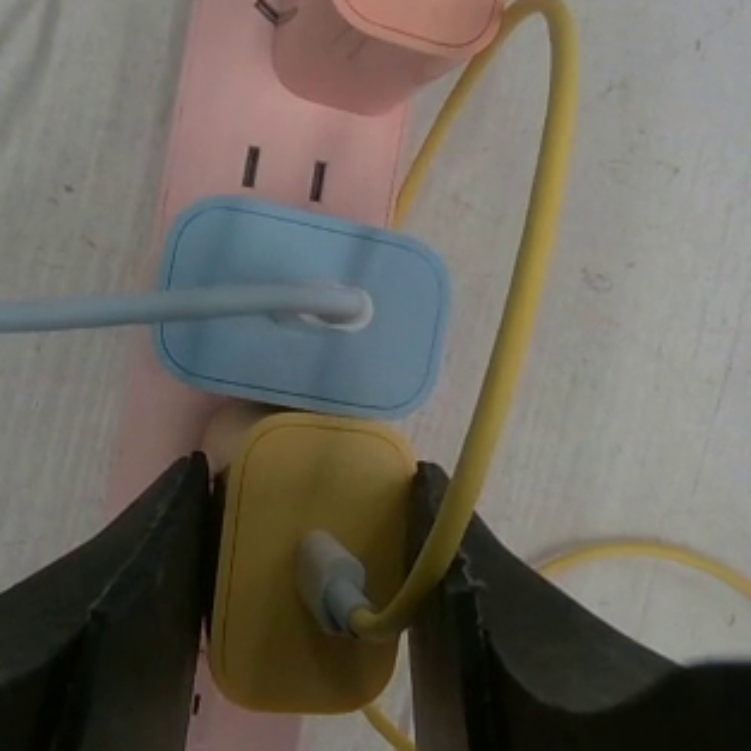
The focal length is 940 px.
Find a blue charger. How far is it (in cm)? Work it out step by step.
Pixel: (373, 373)
Opposite edges: (281, 404), (322, 214)
Apparent span = √((322 − 281)² + (404 − 214)²) = 194 px
Physical span ≈ 2.6 cm
Distance from the camera = focal length × physical span ÷ apparent span = 940 × 2.6 ÷ 194 = 12.6 cm
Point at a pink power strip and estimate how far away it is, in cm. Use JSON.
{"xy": [243, 137], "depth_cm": 16.1}
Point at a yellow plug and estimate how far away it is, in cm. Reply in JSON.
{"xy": [308, 473], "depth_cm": 13.1}
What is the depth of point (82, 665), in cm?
7.7
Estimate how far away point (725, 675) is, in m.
0.04
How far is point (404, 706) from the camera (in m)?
0.21
